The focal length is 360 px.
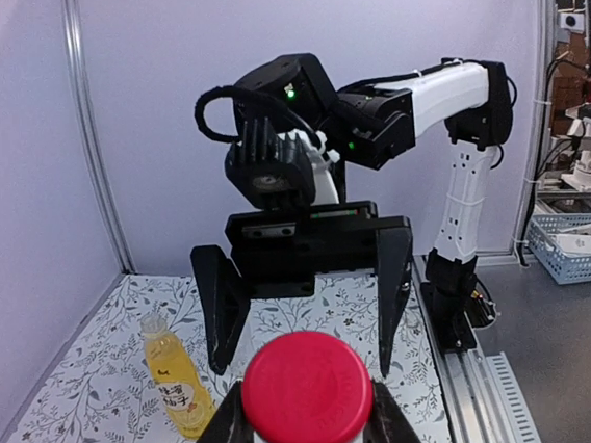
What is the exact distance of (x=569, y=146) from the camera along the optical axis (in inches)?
25.27

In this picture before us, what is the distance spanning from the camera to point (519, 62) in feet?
1.93

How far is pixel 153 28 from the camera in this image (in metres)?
0.64

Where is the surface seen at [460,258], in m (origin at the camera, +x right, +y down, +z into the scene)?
(0.262, 0.059, 0.522)

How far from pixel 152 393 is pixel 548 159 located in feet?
3.06

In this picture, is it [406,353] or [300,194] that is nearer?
[300,194]

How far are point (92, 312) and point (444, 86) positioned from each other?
2.755 ft

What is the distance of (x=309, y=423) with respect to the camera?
72 mm

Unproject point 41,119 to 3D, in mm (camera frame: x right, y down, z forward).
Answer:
(-531, -211, 589)

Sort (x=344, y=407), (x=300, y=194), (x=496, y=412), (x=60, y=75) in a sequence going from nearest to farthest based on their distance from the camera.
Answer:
(x=344, y=407)
(x=300, y=194)
(x=496, y=412)
(x=60, y=75)

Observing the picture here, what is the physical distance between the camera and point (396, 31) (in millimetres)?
600

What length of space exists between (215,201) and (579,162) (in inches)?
51.86

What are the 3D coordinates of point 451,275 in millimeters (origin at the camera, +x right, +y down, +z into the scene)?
(255, 89, 542)

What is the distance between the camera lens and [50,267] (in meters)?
0.62

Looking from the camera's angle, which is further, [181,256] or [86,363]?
[181,256]

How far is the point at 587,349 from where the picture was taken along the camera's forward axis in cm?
46.8

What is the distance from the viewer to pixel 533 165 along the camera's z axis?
67.1 cm

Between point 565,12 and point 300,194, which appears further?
point 565,12

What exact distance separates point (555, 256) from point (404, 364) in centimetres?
45.1

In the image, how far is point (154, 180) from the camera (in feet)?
2.60

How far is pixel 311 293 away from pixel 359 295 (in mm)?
494

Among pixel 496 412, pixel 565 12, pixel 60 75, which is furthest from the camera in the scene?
pixel 60 75

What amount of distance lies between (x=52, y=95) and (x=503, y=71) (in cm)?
83.8
